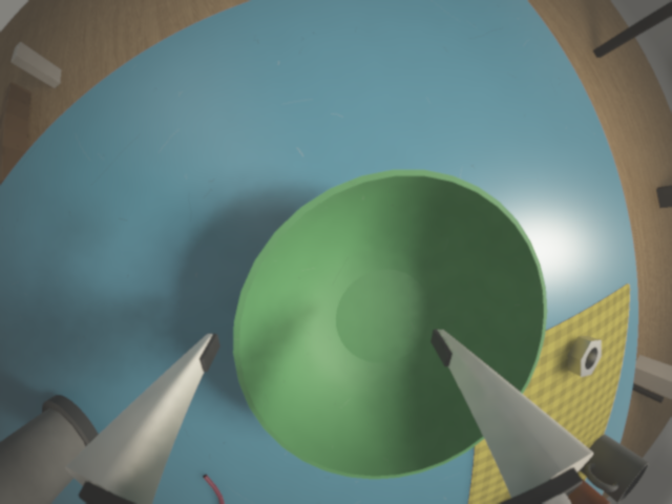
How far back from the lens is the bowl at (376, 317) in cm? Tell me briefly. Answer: About 18.5 cm from the camera.
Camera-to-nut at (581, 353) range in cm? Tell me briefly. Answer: Estimated at 18.9 cm.
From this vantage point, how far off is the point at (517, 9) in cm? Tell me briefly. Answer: Maybe 19.2 cm.
